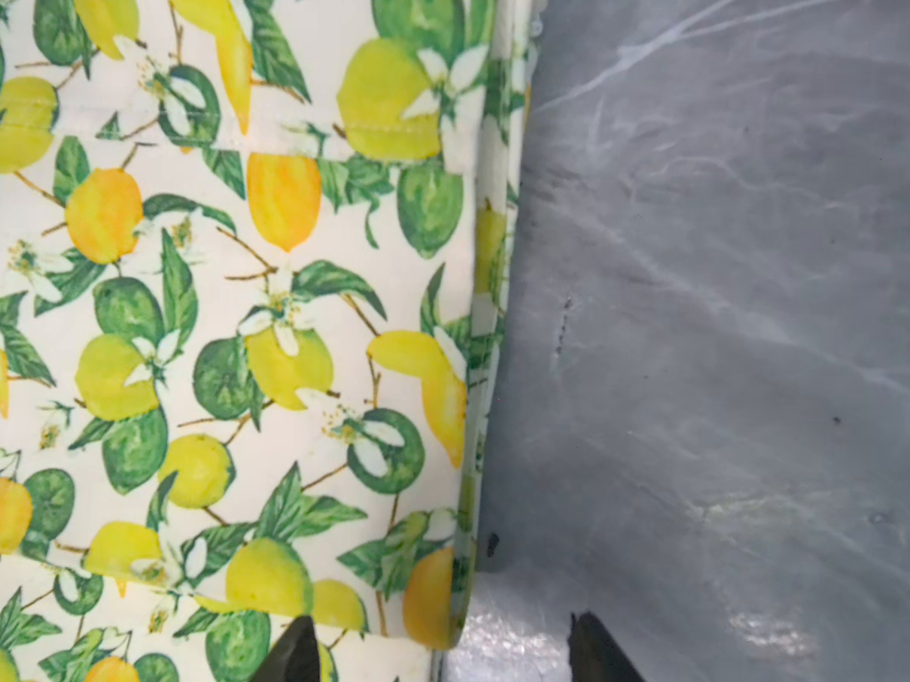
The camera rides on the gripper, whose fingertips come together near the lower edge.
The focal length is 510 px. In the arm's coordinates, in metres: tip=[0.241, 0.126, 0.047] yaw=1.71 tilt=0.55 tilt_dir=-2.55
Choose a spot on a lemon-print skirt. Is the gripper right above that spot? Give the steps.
Lemon-print skirt: at (132, 158)
Going straight down, the gripper lands at: (474, 594)
Offset right in the image ≈ -0.086 m
Offset up in the image ≈ 0.098 m
Image right, in the arm's axes = (cos(yaw), sin(yaw)) = (cos(1.71), sin(1.71)) = (-0.139, 0.990)
Image up, in the arm's axes = (-sin(yaw), cos(yaw)) = (-0.990, -0.139)
Move = offset right × image right + offset up × image up = -0.086 × (-0.139, 0.990) + 0.098 × (-0.990, -0.139) = (-0.085, -0.099) m
Goal = tip + move = (0.241, 0.126) + (-0.085, -0.099) = (0.156, 0.027) m
Length of the move = √((-0.085)² + (-0.099)²) = 0.130 m
Lined up (within 0.02 m)? 0.130 ≥ 0.02, so no
